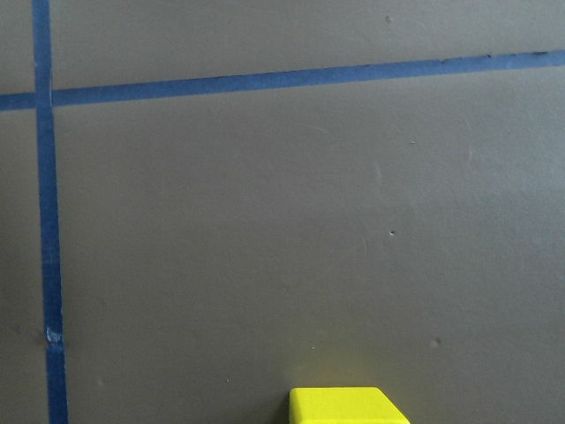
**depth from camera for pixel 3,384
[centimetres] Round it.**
21 centimetres

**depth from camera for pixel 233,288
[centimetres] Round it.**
23 centimetres

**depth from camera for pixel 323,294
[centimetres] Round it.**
23 centimetres

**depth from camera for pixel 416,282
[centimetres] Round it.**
23 centimetres

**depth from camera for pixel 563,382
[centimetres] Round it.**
23 centimetres

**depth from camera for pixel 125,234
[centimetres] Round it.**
23 centimetres

